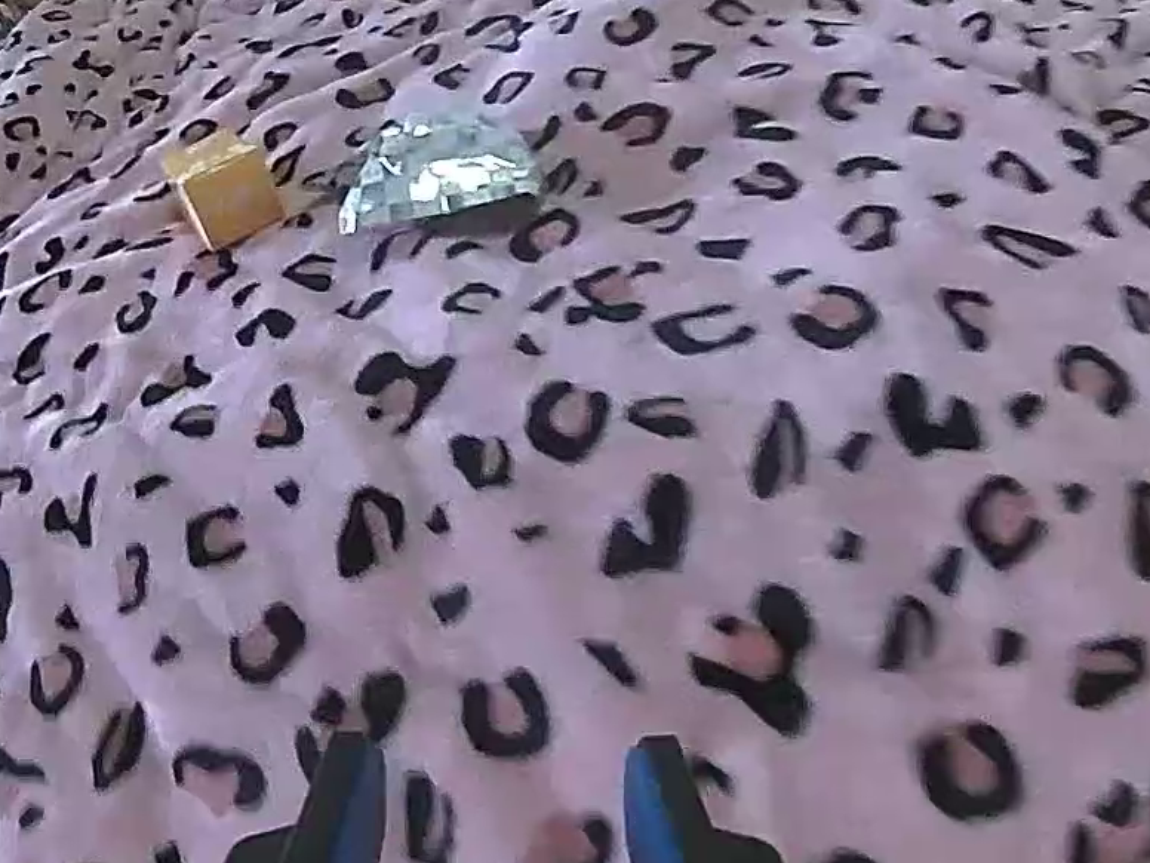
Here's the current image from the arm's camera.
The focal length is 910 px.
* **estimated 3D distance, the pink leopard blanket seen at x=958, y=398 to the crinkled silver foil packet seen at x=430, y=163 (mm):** 266
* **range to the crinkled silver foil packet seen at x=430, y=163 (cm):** 41.9
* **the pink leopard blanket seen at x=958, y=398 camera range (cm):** 30.0
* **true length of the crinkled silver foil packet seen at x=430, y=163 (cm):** 8.6
